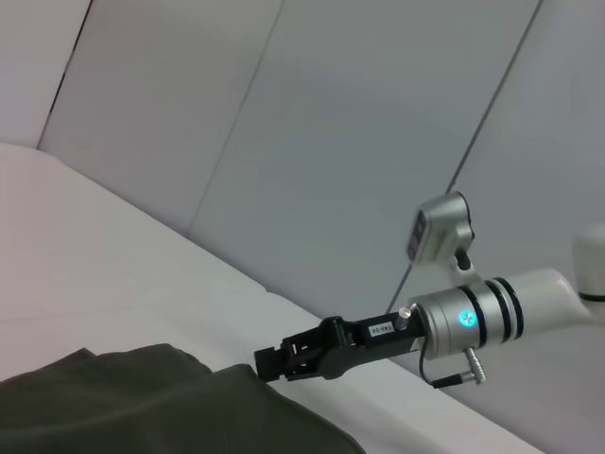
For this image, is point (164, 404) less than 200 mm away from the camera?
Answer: No
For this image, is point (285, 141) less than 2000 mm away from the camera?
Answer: Yes
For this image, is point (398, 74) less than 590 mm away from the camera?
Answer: No
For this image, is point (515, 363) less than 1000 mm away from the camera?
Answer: Yes
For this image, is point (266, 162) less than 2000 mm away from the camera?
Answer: Yes
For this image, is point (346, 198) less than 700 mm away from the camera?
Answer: No
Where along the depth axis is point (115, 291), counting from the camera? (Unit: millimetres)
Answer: 663
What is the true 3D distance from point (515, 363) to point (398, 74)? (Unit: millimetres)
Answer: 458
